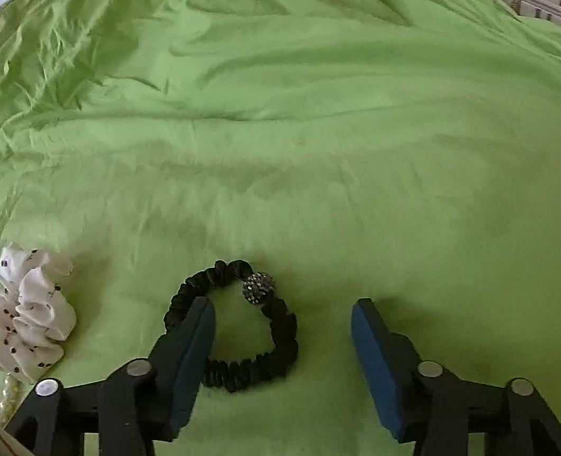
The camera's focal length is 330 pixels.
pixel [133, 196] / pixel [247, 122] distance (centimetres) = 8.6
nearer of pixel [301, 403] and pixel [267, 147] = pixel [301, 403]
pixel [25, 365] z-depth (centimetres) = 12.4
nearest pick (pixel [296, 430], pixel [133, 196]) = pixel [296, 430]
pixel [247, 122] distance from viewpoint (centimetres) = 19.2
pixel [301, 403] distance from pixel [267, 147] (centimetres) = 13.1
camera range to pixel [220, 428] (centimetres) = 10.0
